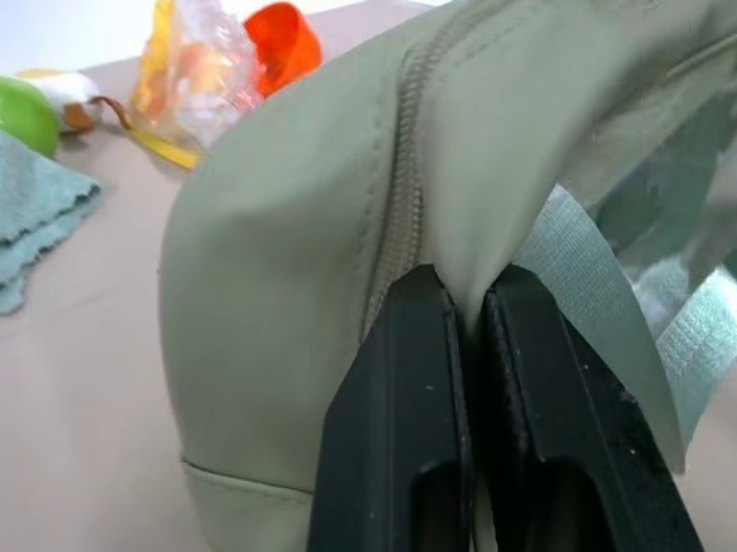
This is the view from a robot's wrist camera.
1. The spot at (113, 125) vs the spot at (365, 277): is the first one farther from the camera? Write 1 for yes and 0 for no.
1
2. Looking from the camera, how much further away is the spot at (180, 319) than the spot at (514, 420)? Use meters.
0.053 m
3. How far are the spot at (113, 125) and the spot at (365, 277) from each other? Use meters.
0.451 m
